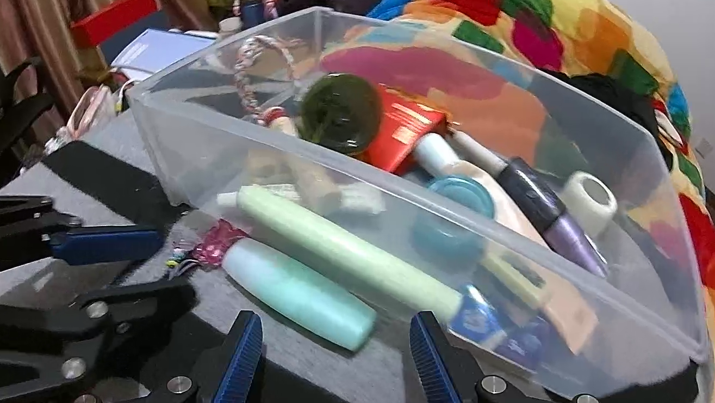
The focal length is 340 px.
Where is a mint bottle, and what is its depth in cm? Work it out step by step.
Pixel: (298, 292)
Edge pixels: (284, 318), (312, 269)
Size in pixels = sqrt((312 - 284)^2 + (318 - 269)^2) = 56 px
Real size ≈ 2.3 cm
Depth = focal length * real size / size in pixels = 340 * 2.3 / 56 = 14.0 cm
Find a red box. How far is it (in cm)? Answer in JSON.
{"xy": [407, 130], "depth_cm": 19.1}
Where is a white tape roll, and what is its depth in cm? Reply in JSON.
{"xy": [589, 196], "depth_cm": 15.8}
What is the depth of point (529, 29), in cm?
52.2
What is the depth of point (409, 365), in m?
0.129
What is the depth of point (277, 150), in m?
0.102
